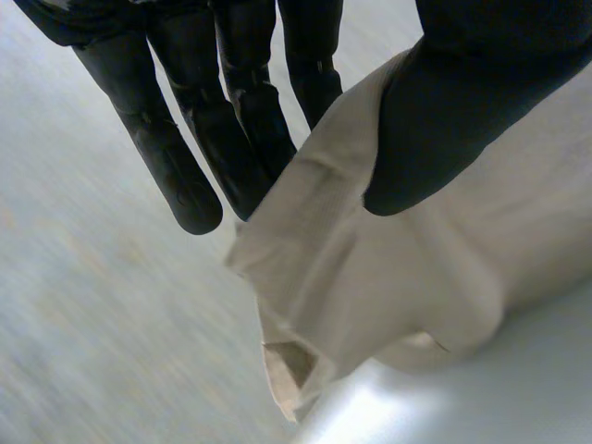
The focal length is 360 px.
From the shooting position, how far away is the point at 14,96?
1.907 ft

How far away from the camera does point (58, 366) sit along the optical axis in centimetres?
53.3

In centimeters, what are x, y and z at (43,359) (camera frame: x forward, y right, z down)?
(53.2, -37.4, 19.9)

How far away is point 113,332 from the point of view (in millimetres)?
551

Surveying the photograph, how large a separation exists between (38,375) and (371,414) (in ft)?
1.567

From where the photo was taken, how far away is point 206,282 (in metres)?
0.582

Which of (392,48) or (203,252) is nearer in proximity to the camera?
(203,252)

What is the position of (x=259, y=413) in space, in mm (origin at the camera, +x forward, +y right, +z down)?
(565, -59, 294)

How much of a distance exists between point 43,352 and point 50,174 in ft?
0.897

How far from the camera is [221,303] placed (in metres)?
0.581

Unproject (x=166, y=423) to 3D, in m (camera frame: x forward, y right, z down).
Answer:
(0.543, -0.197, 0.299)

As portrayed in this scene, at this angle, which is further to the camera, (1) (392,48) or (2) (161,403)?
(1) (392,48)

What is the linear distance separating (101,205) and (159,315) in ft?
0.651

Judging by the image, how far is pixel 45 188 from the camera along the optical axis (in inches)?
22.32

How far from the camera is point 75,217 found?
0.567m

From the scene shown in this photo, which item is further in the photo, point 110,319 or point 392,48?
point 392,48

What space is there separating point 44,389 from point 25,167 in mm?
339

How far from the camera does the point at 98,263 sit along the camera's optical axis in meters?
0.562

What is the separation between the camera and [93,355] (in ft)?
1.778

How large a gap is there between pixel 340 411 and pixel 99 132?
582mm

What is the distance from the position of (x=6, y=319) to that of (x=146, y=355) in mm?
210
